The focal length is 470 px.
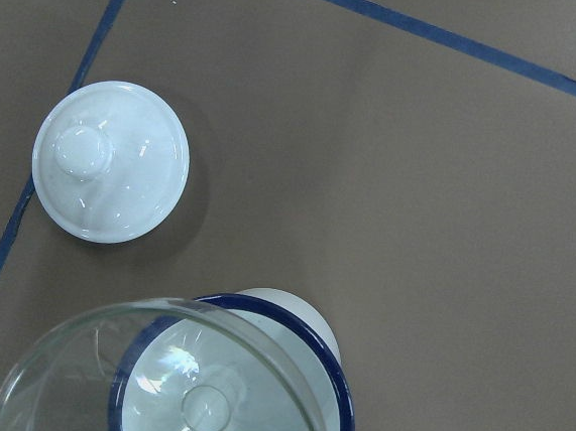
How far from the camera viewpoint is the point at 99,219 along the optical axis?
0.975 ft

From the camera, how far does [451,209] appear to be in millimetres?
292

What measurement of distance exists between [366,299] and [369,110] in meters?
0.121

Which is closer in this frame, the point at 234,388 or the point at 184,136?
the point at 234,388

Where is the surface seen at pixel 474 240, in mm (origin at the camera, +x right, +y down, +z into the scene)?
(115, 15, 289)

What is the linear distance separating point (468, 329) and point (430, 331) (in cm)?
2.3

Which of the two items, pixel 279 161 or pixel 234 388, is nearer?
pixel 234 388

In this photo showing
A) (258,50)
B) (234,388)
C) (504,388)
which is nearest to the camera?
(234,388)

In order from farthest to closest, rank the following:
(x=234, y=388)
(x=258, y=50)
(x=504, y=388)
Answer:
(x=258, y=50) > (x=504, y=388) > (x=234, y=388)

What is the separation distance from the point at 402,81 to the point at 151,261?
202 millimetres

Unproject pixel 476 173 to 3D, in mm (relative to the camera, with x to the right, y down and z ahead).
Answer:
(117, -26, 291)

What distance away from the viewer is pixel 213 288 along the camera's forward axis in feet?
1.010

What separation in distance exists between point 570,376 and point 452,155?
0.492ft

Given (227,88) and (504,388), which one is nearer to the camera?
(504,388)

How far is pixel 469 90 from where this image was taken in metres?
0.295

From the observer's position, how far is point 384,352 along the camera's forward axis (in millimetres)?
292

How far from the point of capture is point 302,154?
0.306m

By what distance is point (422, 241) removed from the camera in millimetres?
293

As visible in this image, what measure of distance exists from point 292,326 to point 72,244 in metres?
0.194

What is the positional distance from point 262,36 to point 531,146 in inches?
7.29

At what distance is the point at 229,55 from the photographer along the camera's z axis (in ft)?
1.035

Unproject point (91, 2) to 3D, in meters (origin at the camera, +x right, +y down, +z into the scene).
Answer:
(-0.138, -0.149, 0.330)

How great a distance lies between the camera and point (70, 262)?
32.1 centimetres
